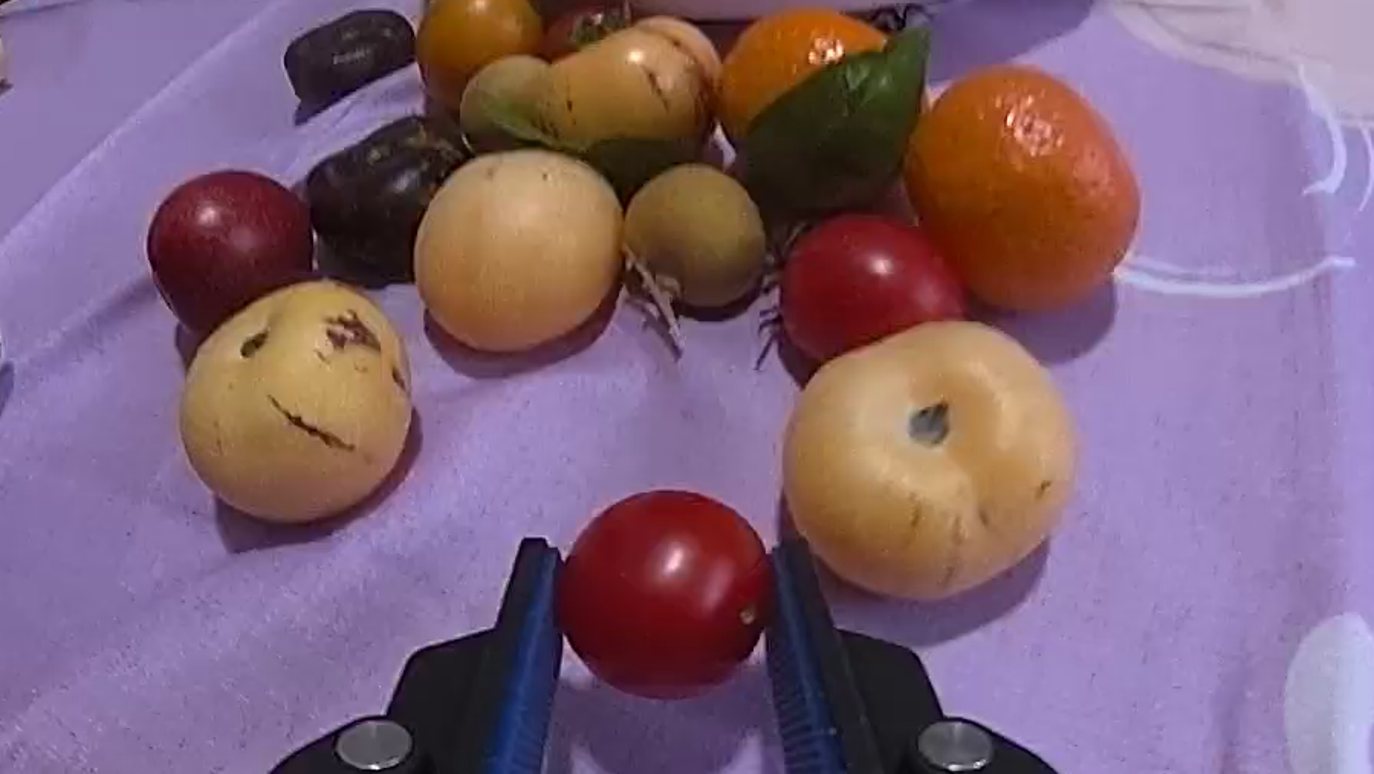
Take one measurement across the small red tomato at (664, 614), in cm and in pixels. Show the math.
Real span ≈ 2.6 cm
Edge pixels: (664, 490), (664, 699)
Apparent span = 699 − 490 = 209 px
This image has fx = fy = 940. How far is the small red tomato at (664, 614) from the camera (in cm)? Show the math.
Depth = focal length × real span ÷ apparent span = 940 × 2.6 ÷ 209 = 11.7 cm
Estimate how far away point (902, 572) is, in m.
0.127
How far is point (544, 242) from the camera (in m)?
0.181
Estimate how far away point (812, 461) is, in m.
0.136
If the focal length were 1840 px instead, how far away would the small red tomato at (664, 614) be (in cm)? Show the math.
Depth = focal length × real span ÷ apparent span = 1840 × 2.6 ÷ 209 = 22.9 cm
